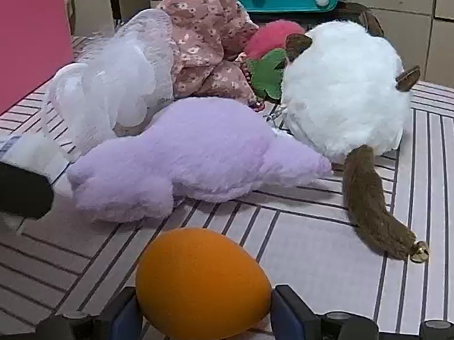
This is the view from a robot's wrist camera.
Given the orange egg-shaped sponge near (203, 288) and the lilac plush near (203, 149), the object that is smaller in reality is the orange egg-shaped sponge.
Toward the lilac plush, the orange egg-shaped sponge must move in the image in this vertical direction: up.
